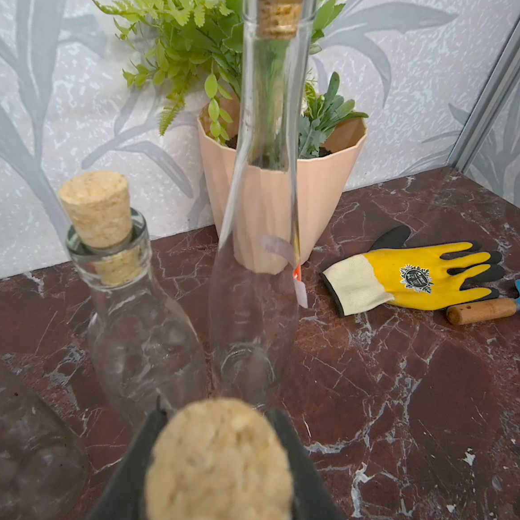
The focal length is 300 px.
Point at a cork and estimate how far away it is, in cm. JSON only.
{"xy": [93, 196], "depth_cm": 9.8}
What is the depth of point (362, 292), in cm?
39.2
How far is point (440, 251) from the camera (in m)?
0.424
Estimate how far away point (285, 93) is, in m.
0.135
